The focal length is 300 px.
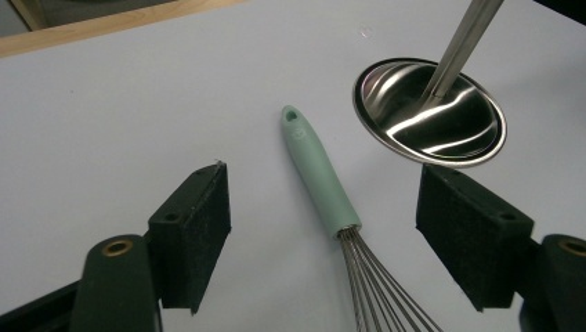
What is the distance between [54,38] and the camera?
0.34 m

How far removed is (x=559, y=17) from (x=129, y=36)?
56.1cm

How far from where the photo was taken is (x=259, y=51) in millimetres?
324

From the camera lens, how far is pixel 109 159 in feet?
0.76

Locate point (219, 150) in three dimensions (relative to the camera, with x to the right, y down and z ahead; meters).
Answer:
(-0.061, -0.013, 0.246)

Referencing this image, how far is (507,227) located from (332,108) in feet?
0.75

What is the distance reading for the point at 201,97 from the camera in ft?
0.92

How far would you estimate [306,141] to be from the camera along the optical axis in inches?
8.97

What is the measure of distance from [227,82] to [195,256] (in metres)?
0.25

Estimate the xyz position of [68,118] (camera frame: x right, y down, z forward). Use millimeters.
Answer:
(-192, -41, 254)

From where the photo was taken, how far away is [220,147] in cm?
24.7

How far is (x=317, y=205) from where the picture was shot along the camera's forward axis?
20.6 cm

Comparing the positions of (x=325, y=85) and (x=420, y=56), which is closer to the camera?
(x=325, y=85)

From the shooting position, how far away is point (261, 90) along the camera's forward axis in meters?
0.29

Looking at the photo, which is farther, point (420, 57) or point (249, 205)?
point (420, 57)

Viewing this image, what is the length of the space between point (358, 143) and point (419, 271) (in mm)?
113

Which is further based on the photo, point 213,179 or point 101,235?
point 101,235
